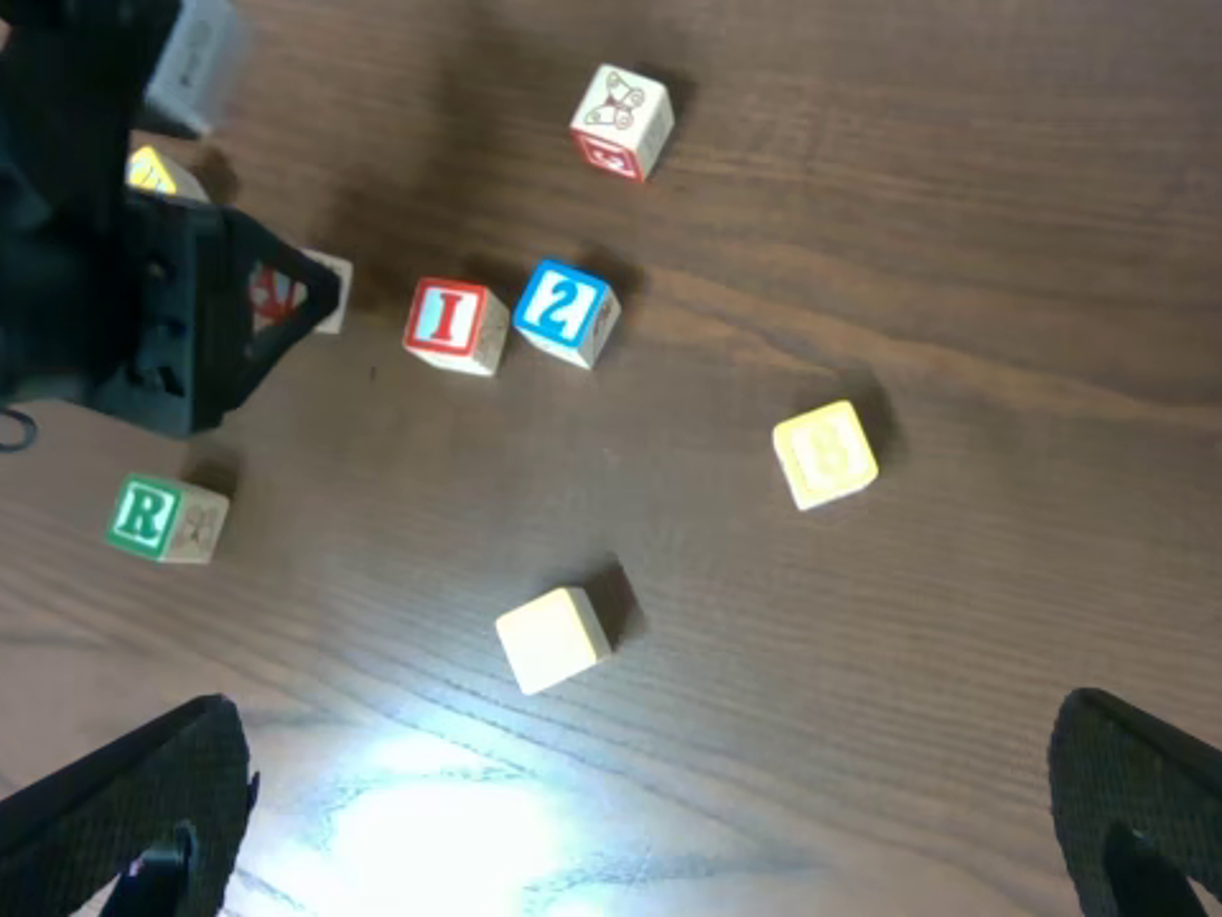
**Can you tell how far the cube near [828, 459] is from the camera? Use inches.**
roughly 11.6 in

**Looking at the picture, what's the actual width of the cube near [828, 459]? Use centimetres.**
roughly 3.0 cm

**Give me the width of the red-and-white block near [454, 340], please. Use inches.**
roughly 1.6 in

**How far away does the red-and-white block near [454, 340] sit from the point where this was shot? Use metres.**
roughly 0.325 m

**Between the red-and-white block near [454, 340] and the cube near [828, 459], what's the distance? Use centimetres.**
roughly 15.1 cm

